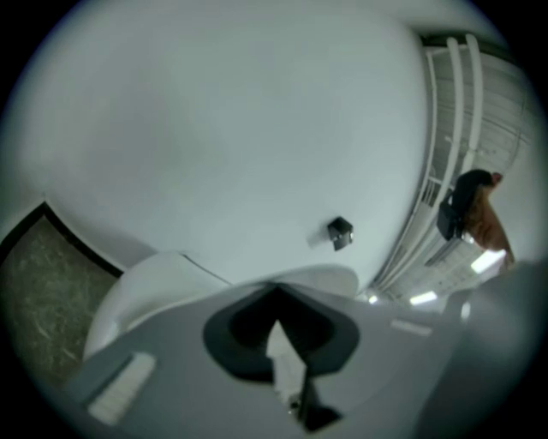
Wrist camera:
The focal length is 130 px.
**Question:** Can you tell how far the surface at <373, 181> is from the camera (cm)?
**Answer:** 63.8cm

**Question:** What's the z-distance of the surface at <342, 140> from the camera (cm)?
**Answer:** 42.8cm

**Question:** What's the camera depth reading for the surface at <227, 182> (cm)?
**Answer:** 37.2cm

